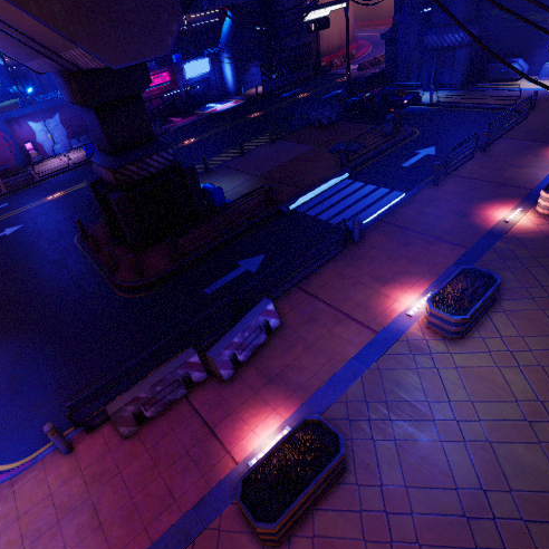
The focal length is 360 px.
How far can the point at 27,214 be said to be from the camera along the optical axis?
21.7 metres

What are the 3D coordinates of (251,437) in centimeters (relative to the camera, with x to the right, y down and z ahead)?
(-57, 370, 840)

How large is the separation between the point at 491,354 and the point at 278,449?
576 centimetres

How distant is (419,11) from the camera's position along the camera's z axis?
26693 millimetres

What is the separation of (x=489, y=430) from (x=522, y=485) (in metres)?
1.04

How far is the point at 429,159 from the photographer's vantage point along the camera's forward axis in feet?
62.6

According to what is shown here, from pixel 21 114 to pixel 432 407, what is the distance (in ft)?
122

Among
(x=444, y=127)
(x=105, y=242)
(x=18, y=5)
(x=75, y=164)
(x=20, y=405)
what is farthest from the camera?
(x=75, y=164)

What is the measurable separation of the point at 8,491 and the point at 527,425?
11389mm

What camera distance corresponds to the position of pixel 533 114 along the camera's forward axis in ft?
69.4

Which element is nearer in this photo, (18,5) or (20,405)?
(18,5)

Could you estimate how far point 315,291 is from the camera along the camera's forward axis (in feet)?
39.3

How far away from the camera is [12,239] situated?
19.1 metres

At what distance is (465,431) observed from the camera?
26.4ft

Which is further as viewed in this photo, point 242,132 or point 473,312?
point 242,132

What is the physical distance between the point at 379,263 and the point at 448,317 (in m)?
3.61

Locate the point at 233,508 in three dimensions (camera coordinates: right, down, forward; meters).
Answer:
(-0.85, 4.59, 7.34)

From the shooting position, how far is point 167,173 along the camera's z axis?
51.1ft

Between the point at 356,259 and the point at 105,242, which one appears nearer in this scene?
the point at 356,259

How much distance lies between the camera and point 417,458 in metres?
7.72

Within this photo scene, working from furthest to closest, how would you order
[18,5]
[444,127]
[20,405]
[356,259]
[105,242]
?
1. [444,127]
2. [105,242]
3. [356,259]
4. [20,405]
5. [18,5]

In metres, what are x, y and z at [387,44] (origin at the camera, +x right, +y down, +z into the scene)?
(9.89, -20.45, 31.33)

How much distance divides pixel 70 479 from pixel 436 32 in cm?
3386
